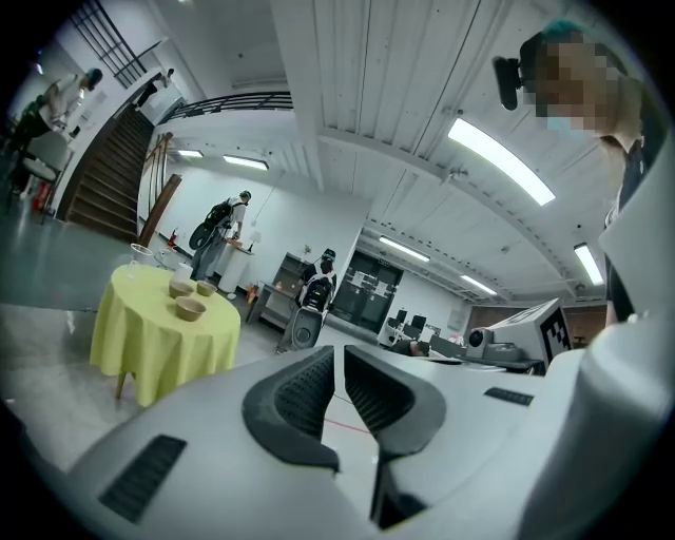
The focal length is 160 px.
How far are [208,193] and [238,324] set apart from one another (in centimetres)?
409.9

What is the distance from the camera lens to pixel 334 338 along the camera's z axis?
347.1cm

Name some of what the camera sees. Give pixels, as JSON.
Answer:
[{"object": "bowls", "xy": [190, 310]}]

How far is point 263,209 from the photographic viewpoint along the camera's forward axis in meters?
2.899

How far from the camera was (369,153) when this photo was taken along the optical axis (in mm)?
1672

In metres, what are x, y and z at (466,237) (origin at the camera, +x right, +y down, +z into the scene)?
(2.432, -0.587, 2.493)

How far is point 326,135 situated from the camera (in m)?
1.644

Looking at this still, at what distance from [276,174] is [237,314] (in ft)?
10.949

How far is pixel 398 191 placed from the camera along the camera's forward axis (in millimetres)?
2351

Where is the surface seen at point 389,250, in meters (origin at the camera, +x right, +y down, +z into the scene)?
(1.388, -0.492, 4.104)

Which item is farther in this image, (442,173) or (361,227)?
(361,227)

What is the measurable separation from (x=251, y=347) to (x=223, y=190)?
346.9 centimetres

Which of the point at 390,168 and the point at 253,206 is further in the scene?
the point at 253,206

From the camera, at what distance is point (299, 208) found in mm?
2879

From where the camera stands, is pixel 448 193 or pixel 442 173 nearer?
pixel 442 173

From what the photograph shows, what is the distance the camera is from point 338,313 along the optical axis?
4397 millimetres

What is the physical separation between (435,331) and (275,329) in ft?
9.686

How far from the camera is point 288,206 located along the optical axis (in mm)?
2891
